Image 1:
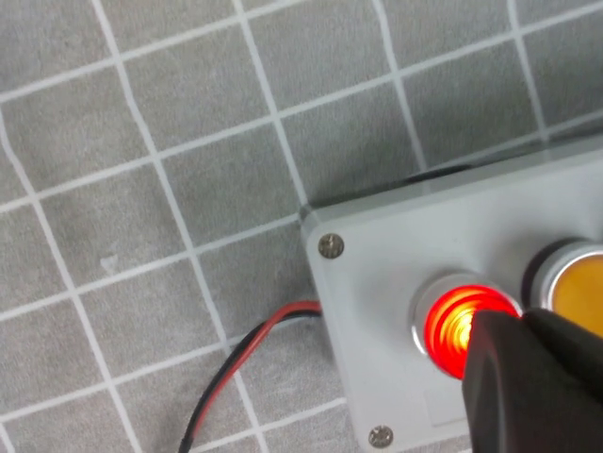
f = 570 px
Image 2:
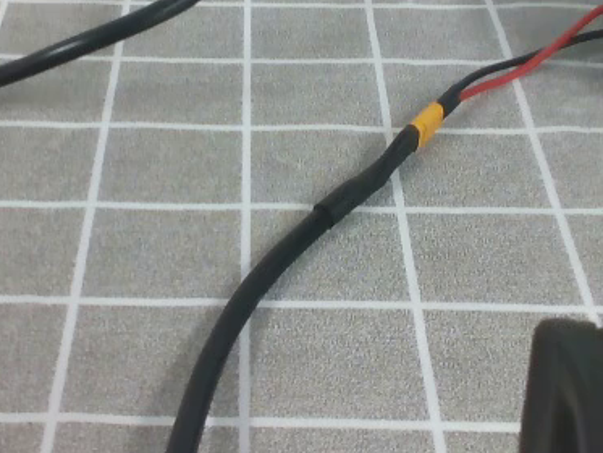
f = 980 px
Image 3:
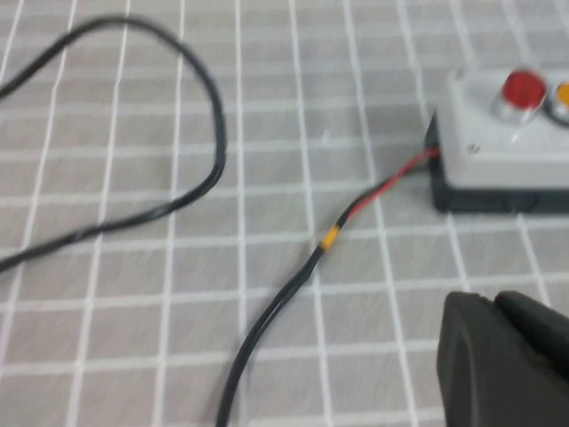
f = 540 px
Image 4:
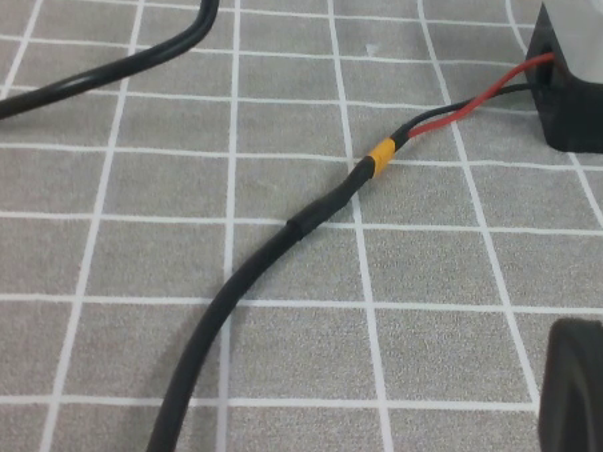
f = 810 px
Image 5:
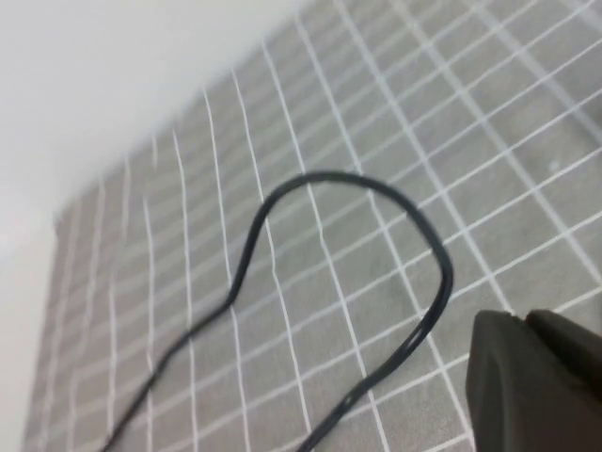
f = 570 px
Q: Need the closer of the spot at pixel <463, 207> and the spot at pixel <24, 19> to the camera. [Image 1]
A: The spot at pixel <463, 207>, by the look of it.
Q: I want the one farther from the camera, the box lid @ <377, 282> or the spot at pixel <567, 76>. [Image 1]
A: The spot at pixel <567, 76> lies farther out.
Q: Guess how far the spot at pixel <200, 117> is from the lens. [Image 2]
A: Looks like 33.9 cm.
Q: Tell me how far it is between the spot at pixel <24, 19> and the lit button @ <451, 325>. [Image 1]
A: I'd say 19.2 cm.
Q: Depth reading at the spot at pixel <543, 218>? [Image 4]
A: I'd say 31.6 cm.
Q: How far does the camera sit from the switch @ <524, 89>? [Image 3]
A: That's 31.9 cm.
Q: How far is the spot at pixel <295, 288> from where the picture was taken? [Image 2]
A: Approximately 28.5 cm.
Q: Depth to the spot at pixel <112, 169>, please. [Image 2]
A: About 31.9 cm.
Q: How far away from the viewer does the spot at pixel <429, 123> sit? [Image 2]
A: About 32.6 cm.
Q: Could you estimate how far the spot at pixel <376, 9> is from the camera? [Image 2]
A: Roughly 39.2 cm.
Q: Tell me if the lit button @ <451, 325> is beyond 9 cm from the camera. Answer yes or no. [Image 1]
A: Yes.
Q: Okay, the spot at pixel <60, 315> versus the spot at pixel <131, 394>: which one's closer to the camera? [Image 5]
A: The spot at pixel <131, 394> is closer.
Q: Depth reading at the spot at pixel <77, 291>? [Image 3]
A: 35.0 cm.
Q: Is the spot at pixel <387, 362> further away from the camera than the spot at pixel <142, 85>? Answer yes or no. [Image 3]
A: No.
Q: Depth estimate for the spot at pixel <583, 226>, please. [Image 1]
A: 16.3 cm or so.
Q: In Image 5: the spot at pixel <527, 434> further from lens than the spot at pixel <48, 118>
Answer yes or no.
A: No.
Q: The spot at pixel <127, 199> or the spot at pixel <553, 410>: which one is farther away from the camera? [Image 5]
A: The spot at pixel <127, 199>, by depth.
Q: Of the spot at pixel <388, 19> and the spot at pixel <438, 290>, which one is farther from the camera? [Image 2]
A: The spot at pixel <388, 19> is deeper.
